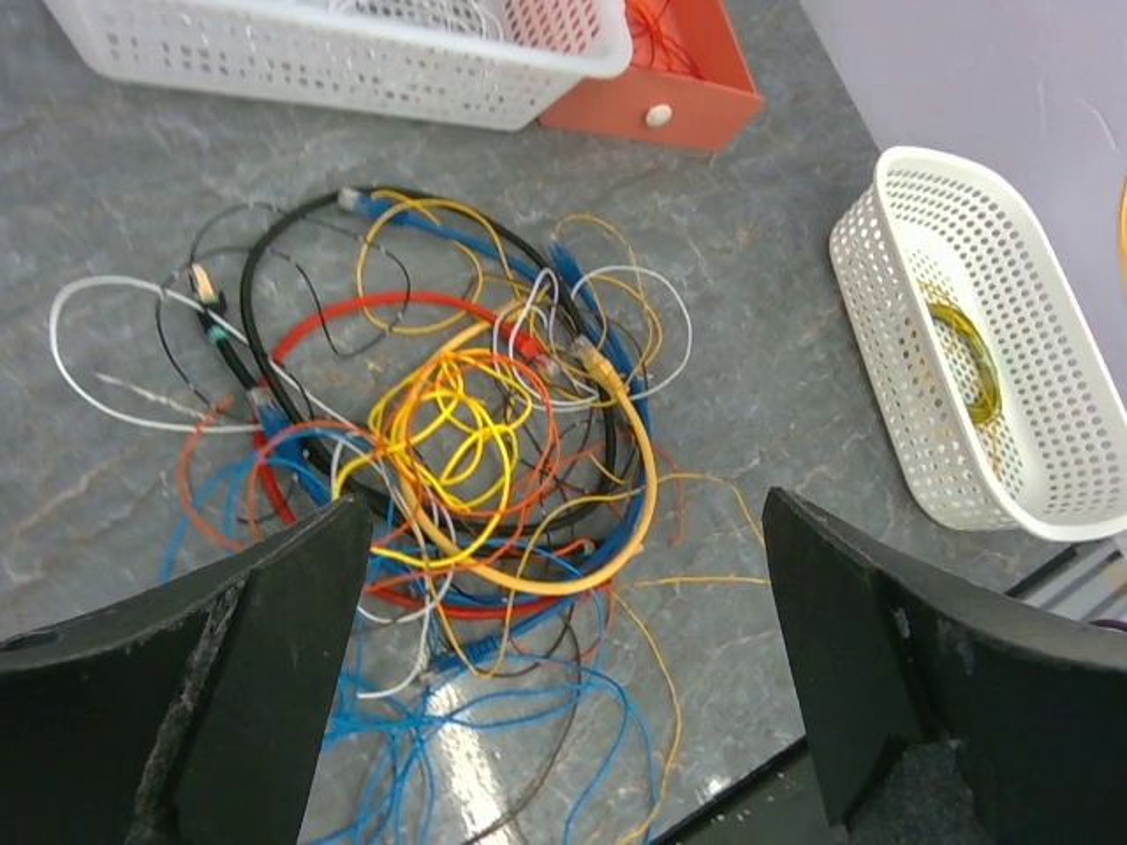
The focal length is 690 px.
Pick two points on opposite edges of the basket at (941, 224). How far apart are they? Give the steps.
True span ≈ 35.0 cm
Opposite edges: (907, 149), (1049, 539)
Span in the image = sqrt((1049 - 907)^2 + (539 - 149)^2) = 415 px
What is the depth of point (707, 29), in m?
0.62
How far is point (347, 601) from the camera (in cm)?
13.4
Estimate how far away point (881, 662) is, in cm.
9.4
